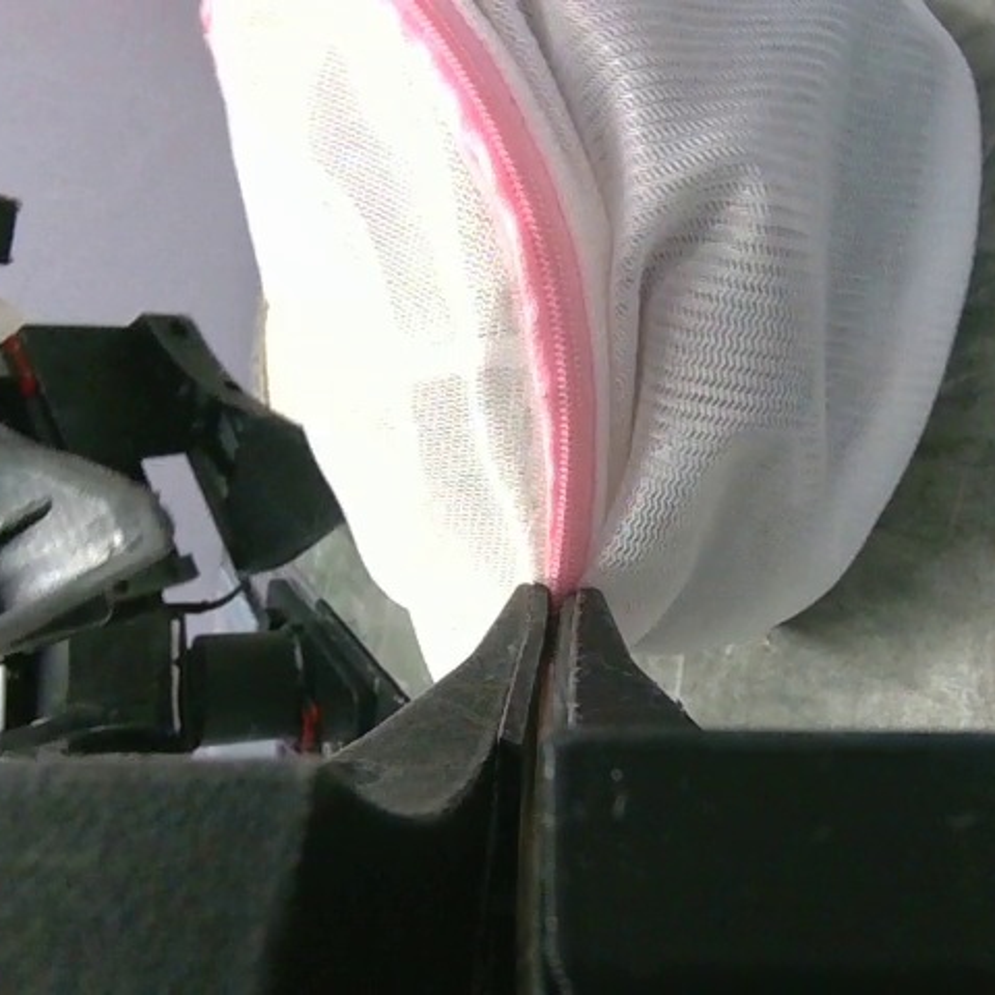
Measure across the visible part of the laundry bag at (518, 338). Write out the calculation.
True span ≈ 12.2 cm
Opposite edges: (266, 338), (952, 338)
Apparent span = 952 − 266 = 686 px
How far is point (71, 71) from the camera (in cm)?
63.4
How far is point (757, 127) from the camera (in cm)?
12.4
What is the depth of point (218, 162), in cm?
69.5
